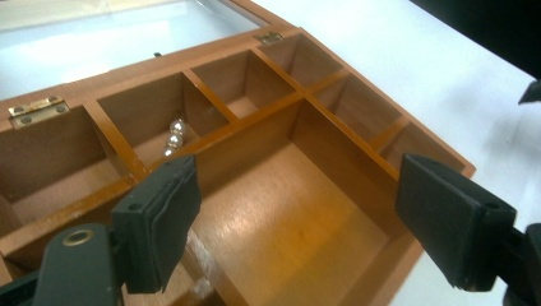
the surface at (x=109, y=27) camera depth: 27.0 cm.
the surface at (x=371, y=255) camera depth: 20.0 cm.
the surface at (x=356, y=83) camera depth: 24.1 cm.
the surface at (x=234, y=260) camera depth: 17.6 cm.
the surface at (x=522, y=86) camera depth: 42.1 cm.
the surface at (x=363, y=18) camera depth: 41.9 cm.
